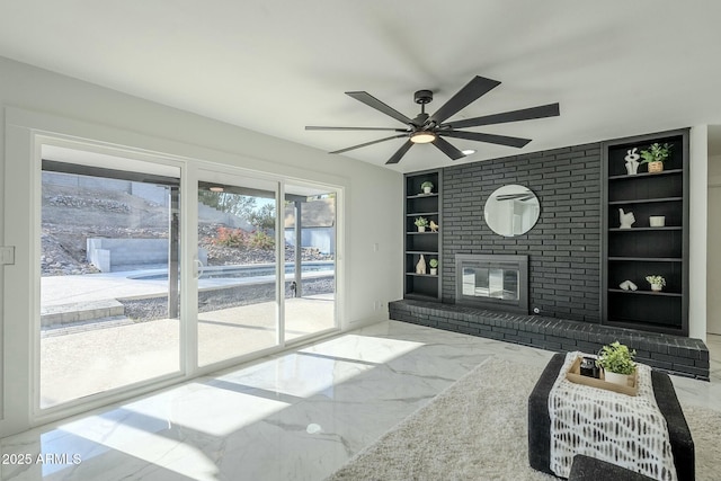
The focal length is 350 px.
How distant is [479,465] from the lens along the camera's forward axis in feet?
6.51

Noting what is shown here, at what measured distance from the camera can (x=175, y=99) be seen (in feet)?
9.62

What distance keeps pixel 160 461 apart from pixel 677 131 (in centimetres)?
538

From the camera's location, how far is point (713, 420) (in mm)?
2439

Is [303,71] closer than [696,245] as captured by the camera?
Yes

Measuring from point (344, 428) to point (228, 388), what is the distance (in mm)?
1234

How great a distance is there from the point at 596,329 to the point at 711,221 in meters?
2.56

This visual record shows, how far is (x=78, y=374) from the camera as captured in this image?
2691 millimetres

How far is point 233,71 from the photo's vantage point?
2455 mm

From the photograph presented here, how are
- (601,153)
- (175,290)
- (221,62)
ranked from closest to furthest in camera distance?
(221,62) → (175,290) → (601,153)

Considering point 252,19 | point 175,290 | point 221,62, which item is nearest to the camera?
point 252,19

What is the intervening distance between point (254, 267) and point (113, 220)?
1397 mm

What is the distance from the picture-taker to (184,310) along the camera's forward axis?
325 cm

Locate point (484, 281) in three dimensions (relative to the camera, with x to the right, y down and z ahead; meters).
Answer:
(1.81, 0.59, 5.05)

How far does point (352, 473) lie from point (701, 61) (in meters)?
3.38

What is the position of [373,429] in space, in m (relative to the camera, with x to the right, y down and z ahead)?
(0.09, 1.29, 2.38)

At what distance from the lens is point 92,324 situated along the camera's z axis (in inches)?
110

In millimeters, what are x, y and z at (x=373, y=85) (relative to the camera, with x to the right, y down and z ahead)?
(99, -1183, 2643)

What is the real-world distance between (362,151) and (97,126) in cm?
281

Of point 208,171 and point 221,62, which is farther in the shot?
point 208,171

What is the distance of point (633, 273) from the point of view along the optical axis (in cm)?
415

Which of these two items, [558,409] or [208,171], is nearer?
[558,409]

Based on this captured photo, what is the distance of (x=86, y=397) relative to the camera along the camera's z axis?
267cm
